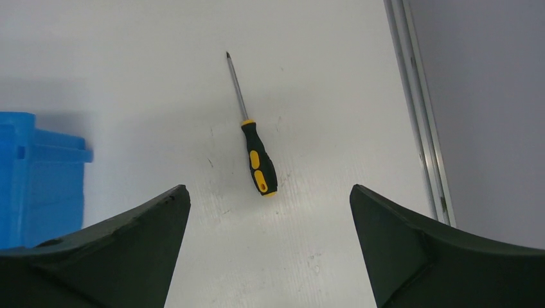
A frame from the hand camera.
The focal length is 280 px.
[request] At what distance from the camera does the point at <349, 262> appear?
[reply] Approx. 38.4 cm.
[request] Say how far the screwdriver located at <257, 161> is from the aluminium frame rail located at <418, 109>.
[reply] Approx. 25.8 cm.
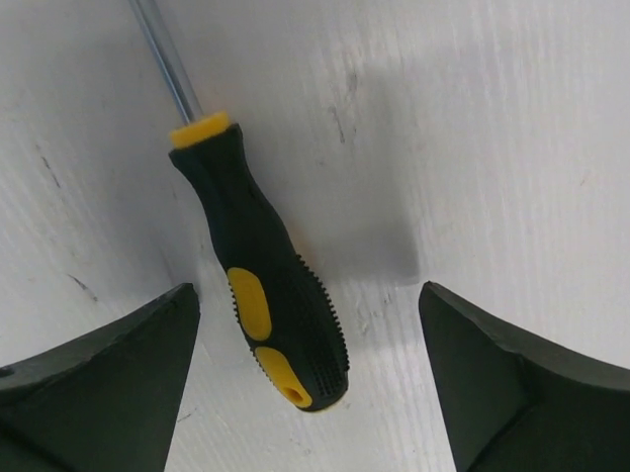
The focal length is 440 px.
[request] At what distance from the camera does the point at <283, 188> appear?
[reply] Approx. 13.8 cm.
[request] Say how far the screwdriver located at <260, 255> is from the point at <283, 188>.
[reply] Approx. 2.6 cm.
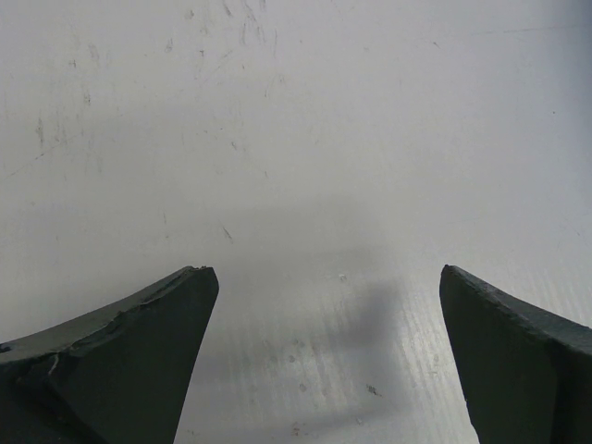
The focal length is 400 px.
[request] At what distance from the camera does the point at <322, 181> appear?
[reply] Approx. 18.3 cm.
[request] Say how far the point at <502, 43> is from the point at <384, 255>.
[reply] Approx. 14.7 cm.
